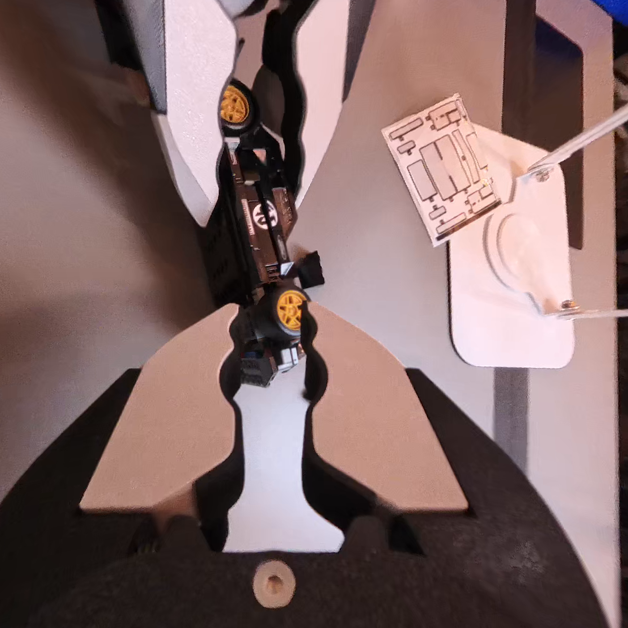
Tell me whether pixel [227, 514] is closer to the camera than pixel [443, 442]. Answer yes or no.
No.

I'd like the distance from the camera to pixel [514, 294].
36.6 centimetres.

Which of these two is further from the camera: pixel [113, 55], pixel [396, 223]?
Pixel [396, 223].

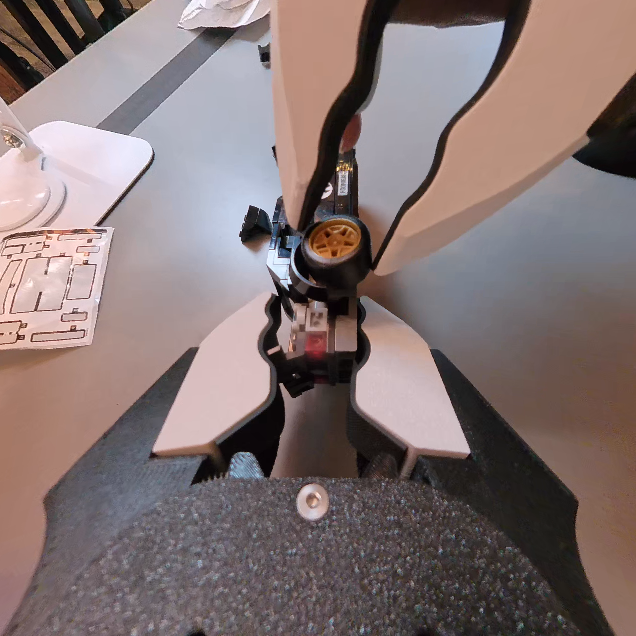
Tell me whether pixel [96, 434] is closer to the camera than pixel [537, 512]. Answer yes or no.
No.

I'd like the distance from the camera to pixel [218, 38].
34.0 centimetres.

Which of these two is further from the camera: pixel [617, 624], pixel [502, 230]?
Pixel [502, 230].

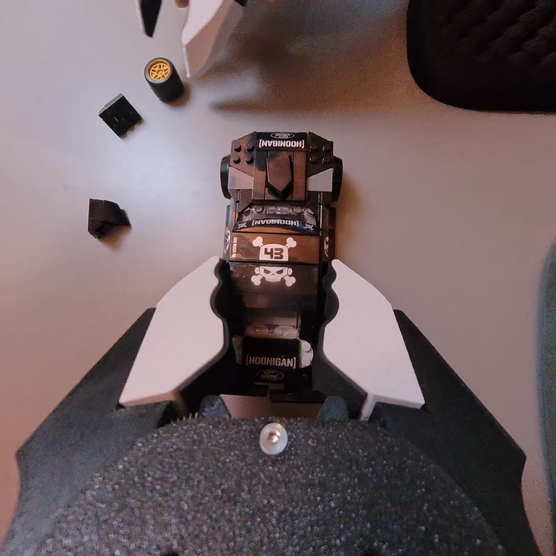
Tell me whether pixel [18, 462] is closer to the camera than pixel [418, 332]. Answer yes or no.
No.

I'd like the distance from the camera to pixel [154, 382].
6.3 centimetres.

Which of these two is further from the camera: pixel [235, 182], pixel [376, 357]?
Pixel [235, 182].

